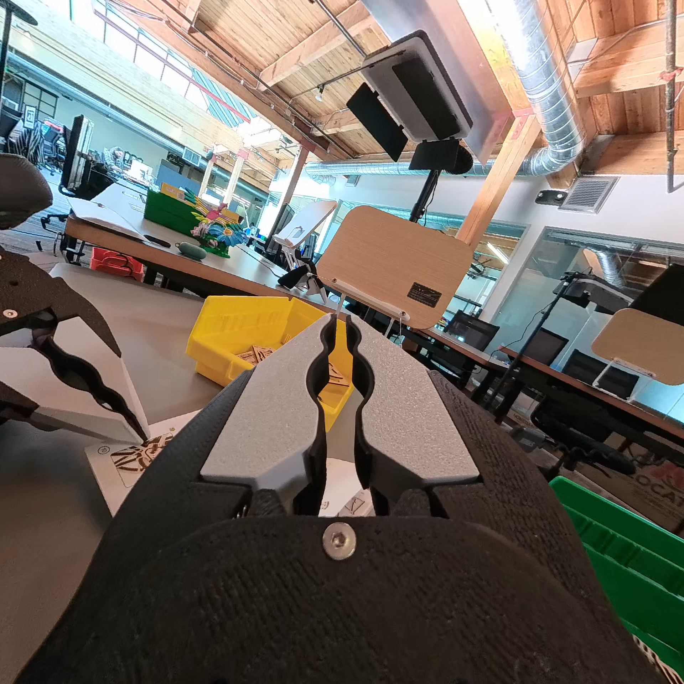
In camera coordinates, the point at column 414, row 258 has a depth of 69.2 centimeters.
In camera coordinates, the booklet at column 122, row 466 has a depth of 19.4 centimeters.
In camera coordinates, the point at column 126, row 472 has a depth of 19.1 centimeters.
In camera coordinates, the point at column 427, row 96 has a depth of 69.6 centimeters.
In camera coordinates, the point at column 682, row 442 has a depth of 112.1 centimeters.
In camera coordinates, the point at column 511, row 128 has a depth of 276.6 centimeters.
